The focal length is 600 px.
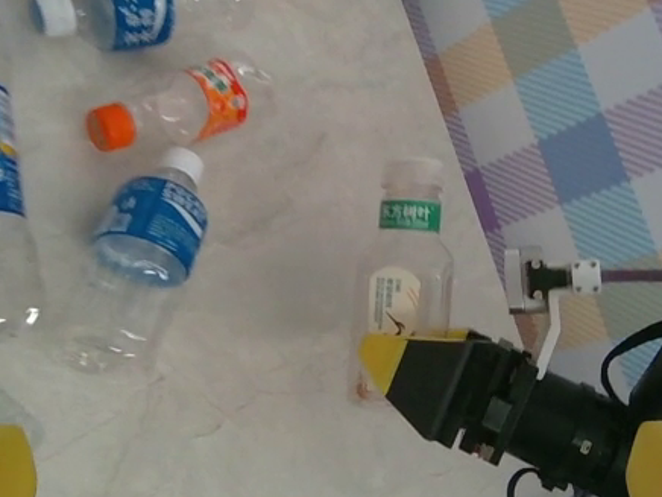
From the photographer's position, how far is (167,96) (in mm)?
406

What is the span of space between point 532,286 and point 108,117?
0.937 feet

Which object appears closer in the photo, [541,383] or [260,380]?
[541,383]

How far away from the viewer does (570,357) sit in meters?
0.773

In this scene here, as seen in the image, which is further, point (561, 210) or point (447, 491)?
point (561, 210)

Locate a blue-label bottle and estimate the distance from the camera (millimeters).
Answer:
(149, 234), 351 millimeters

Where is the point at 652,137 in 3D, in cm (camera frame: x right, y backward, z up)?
(36.8, -67.8, 12.7)

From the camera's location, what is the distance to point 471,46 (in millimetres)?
809

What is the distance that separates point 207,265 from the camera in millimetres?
450

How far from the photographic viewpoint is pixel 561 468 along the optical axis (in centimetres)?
34.1

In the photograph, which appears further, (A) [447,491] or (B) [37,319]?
(A) [447,491]

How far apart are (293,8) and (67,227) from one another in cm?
36.1

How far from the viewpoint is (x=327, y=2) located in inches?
26.24

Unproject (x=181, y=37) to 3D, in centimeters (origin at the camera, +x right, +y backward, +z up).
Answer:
(-12.7, -49.9, 18.0)

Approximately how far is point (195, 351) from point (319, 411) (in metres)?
0.121

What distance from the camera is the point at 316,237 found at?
542 mm

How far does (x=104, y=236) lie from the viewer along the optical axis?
0.358 meters

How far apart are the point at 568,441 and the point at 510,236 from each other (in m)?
0.498

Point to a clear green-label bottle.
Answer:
(404, 263)
